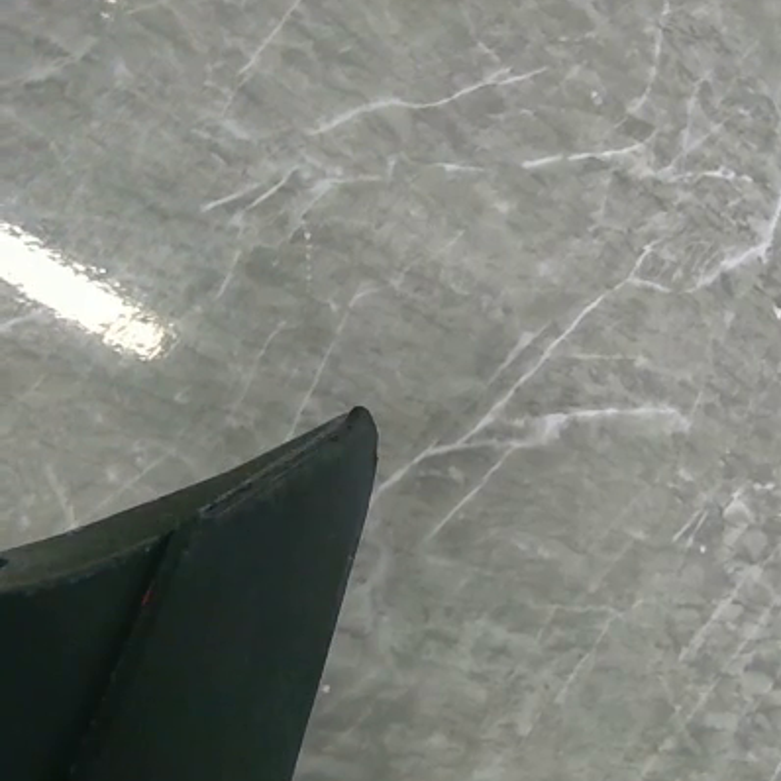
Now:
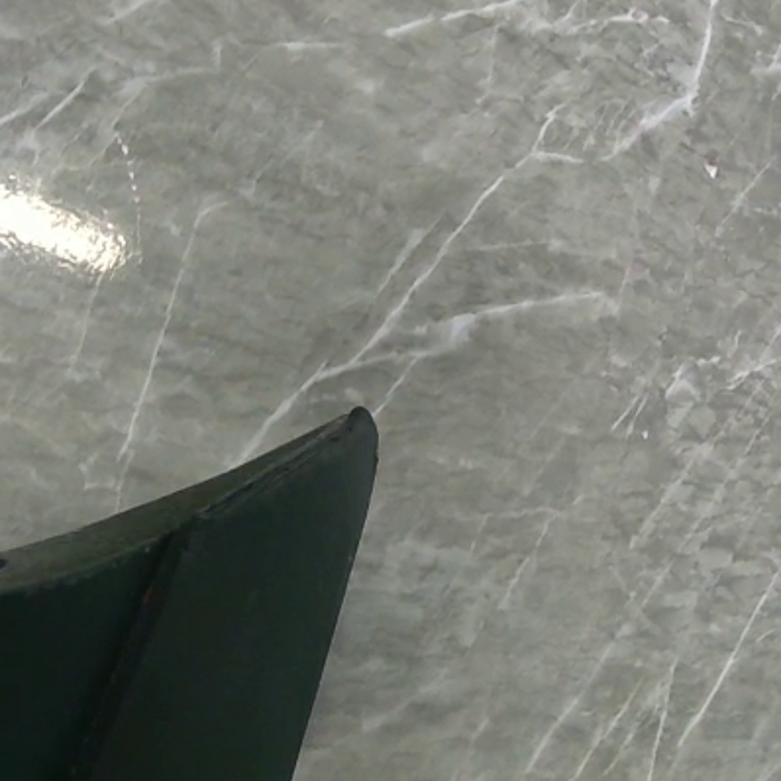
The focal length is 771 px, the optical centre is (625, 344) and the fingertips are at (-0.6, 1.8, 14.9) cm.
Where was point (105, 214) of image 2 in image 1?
[283, 287]
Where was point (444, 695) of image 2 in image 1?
out of view
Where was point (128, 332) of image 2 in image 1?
[282, 390]
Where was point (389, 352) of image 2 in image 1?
[491, 438]
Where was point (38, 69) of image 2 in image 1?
[255, 164]
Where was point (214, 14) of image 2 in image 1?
[393, 135]
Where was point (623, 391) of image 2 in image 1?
[686, 504]
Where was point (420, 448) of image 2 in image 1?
[505, 532]
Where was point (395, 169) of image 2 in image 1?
[516, 278]
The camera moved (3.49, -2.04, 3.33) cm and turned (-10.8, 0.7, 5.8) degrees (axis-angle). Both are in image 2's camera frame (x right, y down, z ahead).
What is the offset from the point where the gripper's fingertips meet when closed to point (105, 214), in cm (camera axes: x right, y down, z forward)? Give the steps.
Same point in image 1: (283, 287)
Lens distortion: small
Without the rotation = (283, 287) rotated by (10.8, -0.7, -5.8) degrees = (250, 174)
Shift in x = 250 - 105 = 145 px
Pixels from centre = 250 - 625 = -375 px
Depth = (focal length * move right - pixels from centre * move ahead) / shift = (771 * 3.49 - (-375) * 3.33) / 145 = (2690.79 - (-1248.75)) / 145 = 3939.54 / 145 = 27.2 cm
Right of the camera: about -18.6 cm
Down from the camera: about -4.6 cm
Offset = (right, down, depth) - fingertips = (-18.6, -4.6, 27.2) - (-0.6, 1.8, 14.9) = (-18.0, -6.4, 12.3) cm
Would closing now pinch that exact spot? no
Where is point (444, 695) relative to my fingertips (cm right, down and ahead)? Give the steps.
Same point in image 1: out of view, so can't triangulate
Depth by eye: about 33.7 cm
Right of the camera: about -8.0 cm
Down from the camera: about 15.5 cm
Offset = (right, down, depth) - fingertips = (-8.0, 15.5, 33.7) - (-0.6, 1.8, 14.9) = (-7.4, 13.7, 18.8) cm
Would closing now pinch that exact spot? no
